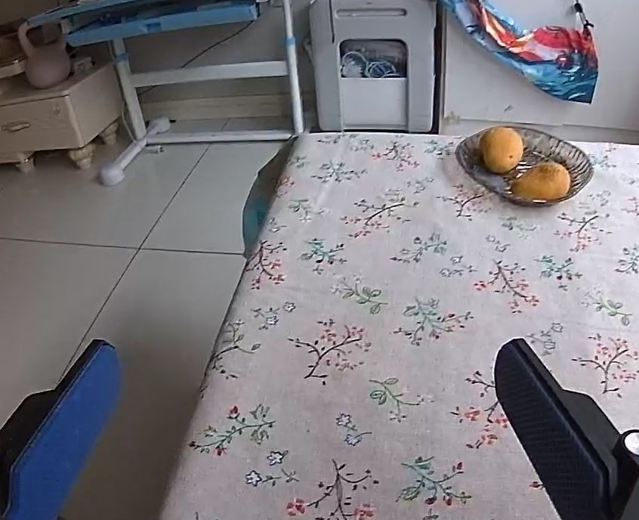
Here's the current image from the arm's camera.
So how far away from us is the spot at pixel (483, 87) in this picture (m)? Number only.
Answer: 1.262
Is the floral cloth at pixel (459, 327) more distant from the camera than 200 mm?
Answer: yes
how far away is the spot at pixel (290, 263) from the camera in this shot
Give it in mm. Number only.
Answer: 383
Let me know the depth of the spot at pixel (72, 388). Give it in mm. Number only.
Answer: 87
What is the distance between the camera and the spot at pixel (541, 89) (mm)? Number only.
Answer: 1186
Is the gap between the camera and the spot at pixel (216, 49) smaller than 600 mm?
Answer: no
